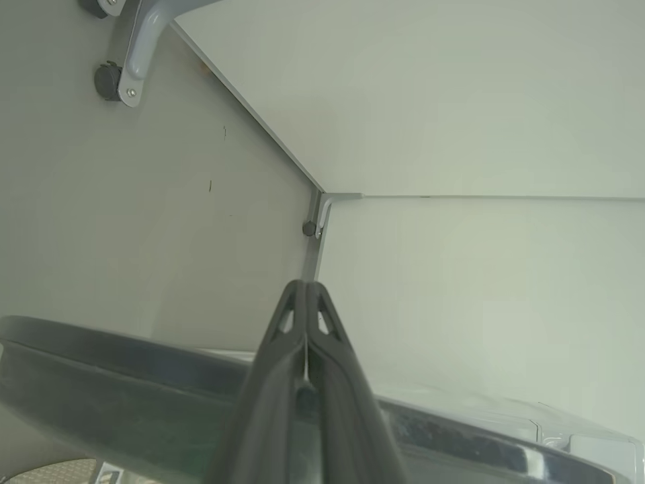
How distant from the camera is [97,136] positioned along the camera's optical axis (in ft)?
1.75

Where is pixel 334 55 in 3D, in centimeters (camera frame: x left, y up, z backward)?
(-2.5, 37.3, -67.0)

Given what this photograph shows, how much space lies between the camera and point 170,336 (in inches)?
24.94

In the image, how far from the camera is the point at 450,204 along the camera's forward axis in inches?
42.87

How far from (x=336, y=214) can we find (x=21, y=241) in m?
0.94

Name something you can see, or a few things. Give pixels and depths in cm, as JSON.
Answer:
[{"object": "grey castor leg", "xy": [113, 77], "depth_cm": 51.7}]

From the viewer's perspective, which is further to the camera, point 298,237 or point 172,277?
point 298,237

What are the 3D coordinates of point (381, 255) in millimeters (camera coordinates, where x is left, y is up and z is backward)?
(-203, -50, -1122)

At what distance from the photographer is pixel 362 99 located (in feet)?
2.50

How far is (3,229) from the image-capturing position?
402 mm

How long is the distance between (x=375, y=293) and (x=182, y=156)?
711 mm

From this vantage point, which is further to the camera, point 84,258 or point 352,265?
point 352,265

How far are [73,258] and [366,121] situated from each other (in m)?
0.68

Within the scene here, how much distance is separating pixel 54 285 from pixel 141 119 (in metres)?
0.34

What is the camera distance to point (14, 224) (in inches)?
16.32

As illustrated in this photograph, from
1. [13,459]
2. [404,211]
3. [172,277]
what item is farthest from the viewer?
[404,211]

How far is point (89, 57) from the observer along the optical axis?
526mm

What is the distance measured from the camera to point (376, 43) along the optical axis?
62.4 cm
